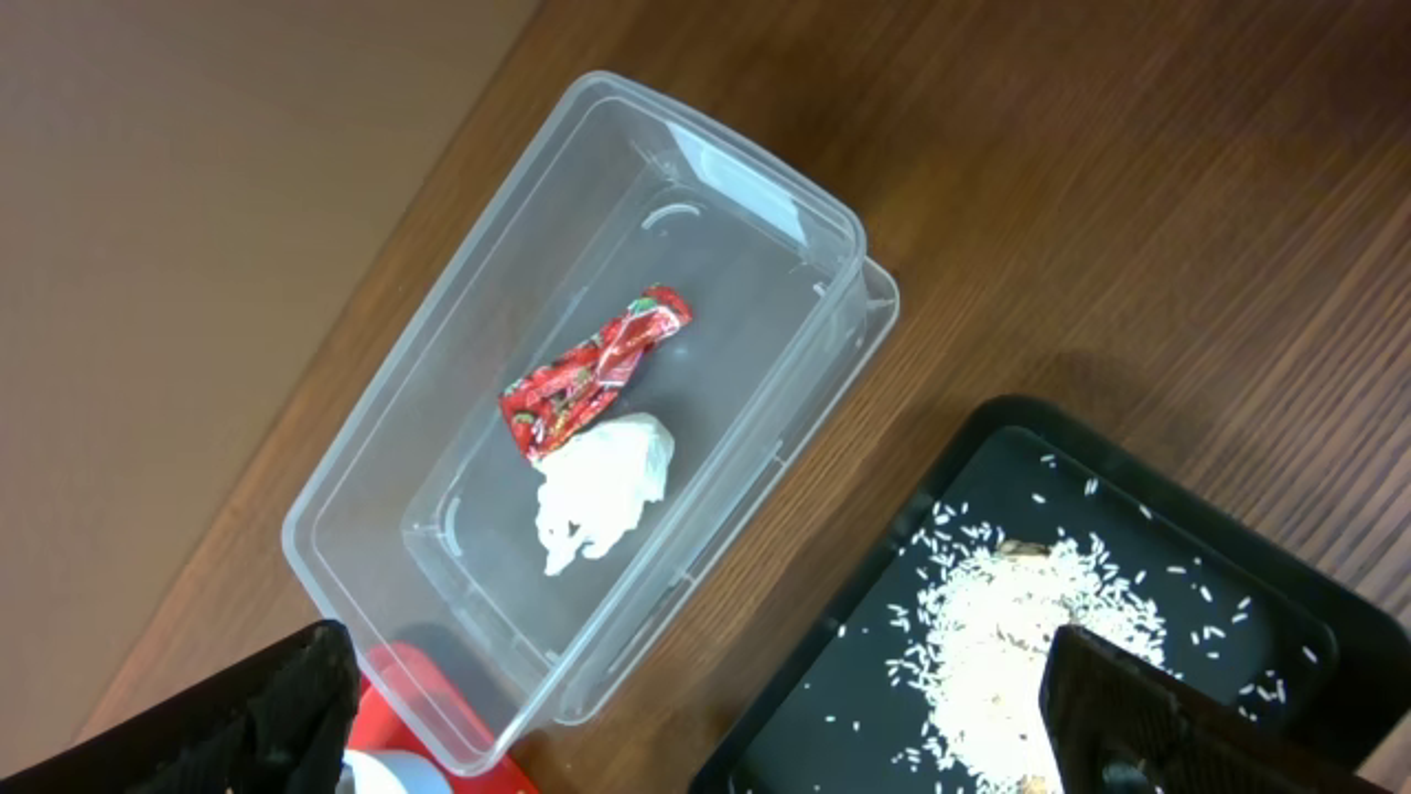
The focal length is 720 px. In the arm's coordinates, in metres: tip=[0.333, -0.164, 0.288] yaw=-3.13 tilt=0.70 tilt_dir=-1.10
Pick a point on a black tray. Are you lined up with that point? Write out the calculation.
Black tray: at (1021, 453)
Where the gripper would land, going straight down: (902, 565)
Gap right in the image ≈ 0.061 m
Gap up in the image ≈ 0.056 m
Image right, in the arm's axes = (cos(yaw), sin(yaw)) = (cos(-3.13), sin(-3.13)) = (-1.000, -0.012)
Image up, in the arm's axes = (-sin(yaw), cos(yaw)) = (0.012, -1.000)
Move = gap right * image right + gap up * image up = 0.061 * (-1.000, -0.012) + 0.056 * (0.012, -1.000) = (-0.060, -0.057) m
New position = tip + move = (0.333, -0.164) + (-0.060, -0.057) = (0.273, -0.221) m
Length of the move = sqrt((-0.060)^2 + (-0.057)^2) = 0.083 m
Lined up (within 0.02 m)? 0.083 >= 0.02, so no
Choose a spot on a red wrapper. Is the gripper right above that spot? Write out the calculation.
Red wrapper: at (561, 395)
Where the gripper would land, going straight down: (902, 565)
Gap right in the image ≈ -0.195 m
Gap up in the image ≈ 0.097 m
Image right, in the arm's axes = (cos(yaw), sin(yaw)) = (cos(-3.13), sin(-3.13)) = (-1.000, -0.012)
Image up, in the arm's axes = (-sin(yaw), cos(yaw)) = (0.012, -1.000)
Move = gap right * image right + gap up * image up = -0.195 * (-1.000, -0.012) + 0.097 * (0.012, -1.000) = (0.196, -0.095) m
New position = tip + move = (0.333, -0.164) + (0.196, -0.095) = (0.529, -0.259) m
Length of the move = sqrt(0.196^2 + (-0.095)^2) = 0.218 m
Lined up (within 0.02 m)? 0.218 >= 0.02, so no
